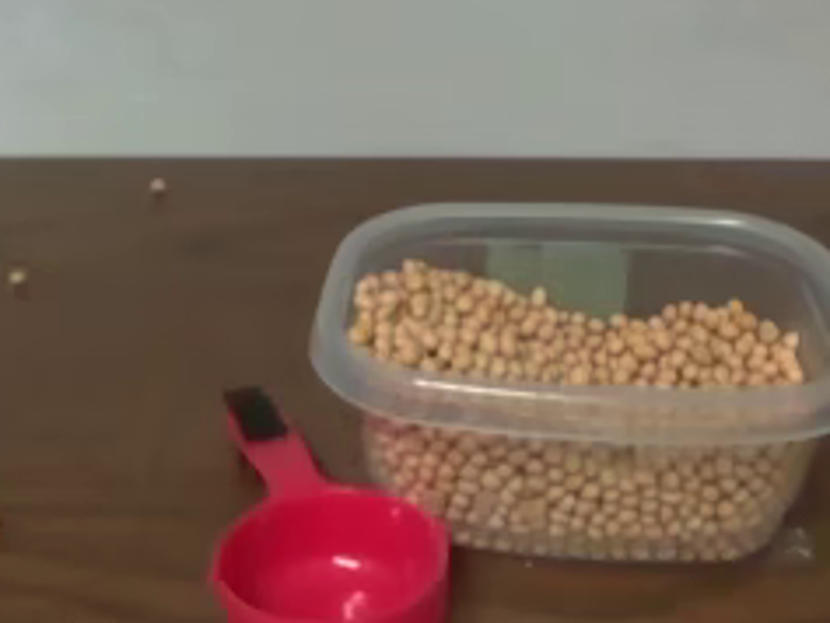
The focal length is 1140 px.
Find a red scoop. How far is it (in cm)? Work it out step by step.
Location: (327, 575)
Opposite edges: (225, 534), (445, 551)
Apparent span = sqrt((445 - 225)**2 + (551 - 534)**2) = 221 px
Actual span ~ 6.2 cm
Distance from the camera = focal length * actual span / apparent span = 1140 * 6.2 / 221 = 32.0 cm
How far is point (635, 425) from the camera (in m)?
0.296
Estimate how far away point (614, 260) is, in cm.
38.8
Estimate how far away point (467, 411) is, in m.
0.302
